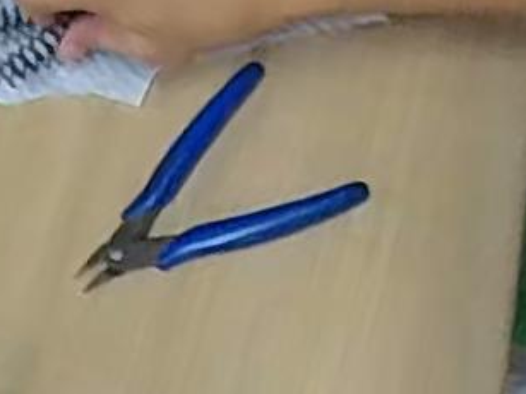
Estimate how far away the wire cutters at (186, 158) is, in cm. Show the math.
Edges: (78, 274), (368, 187)
Actual size ≈ 12.9 cm
Apparent size = sqrt((368 - 78)^2 + (274 - 187)^2) = 303 px
Focal length ≈ 1070 px
Depth = focal length * actual size / apparent size = 1070 * 12.9 / 303 = 45.6 cm
